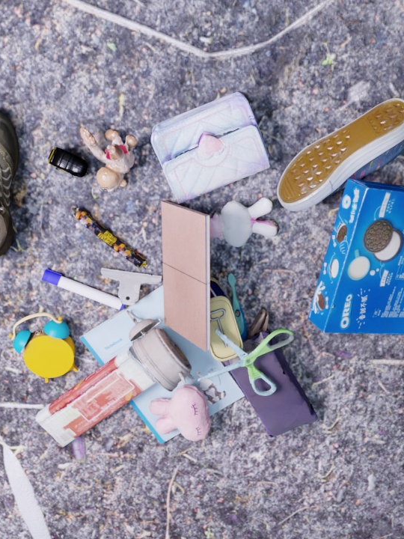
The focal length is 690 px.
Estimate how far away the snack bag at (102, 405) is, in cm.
118.9
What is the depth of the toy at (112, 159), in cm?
105.1
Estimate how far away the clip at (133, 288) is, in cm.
112.5
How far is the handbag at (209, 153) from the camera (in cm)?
104.2
